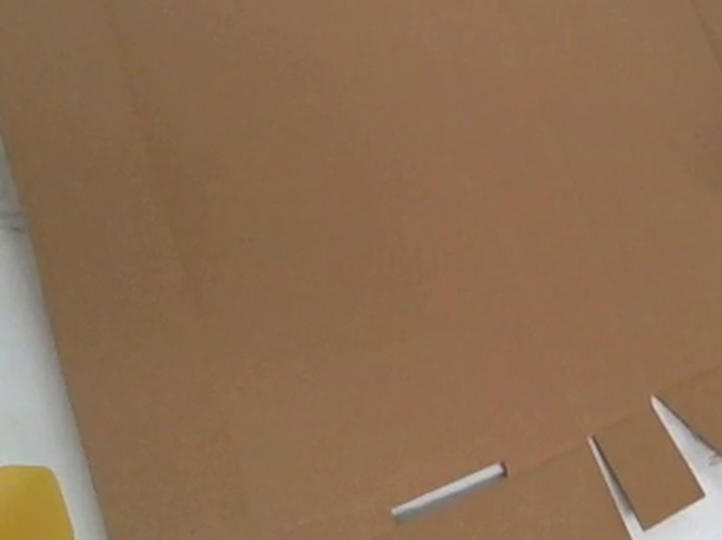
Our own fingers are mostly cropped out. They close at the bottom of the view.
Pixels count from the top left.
How far must the arm move sideways so the gripper is aligned with the cardboard at (403, 187) (centimeters)?
2.8 to the left
Still short of the cardboard at (403, 187) after the jaws advance 20 centimetres straight ahead?
yep
